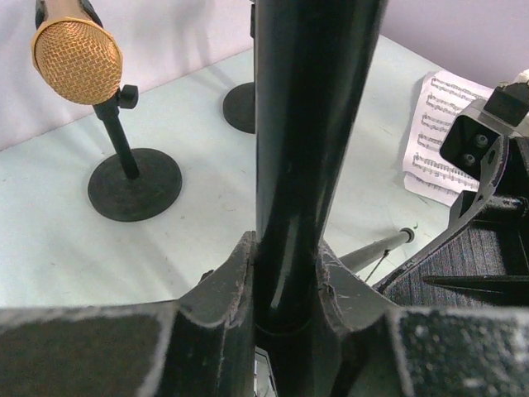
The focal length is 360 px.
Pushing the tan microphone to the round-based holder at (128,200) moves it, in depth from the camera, farther
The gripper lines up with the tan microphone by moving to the left.
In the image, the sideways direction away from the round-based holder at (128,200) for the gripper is right.
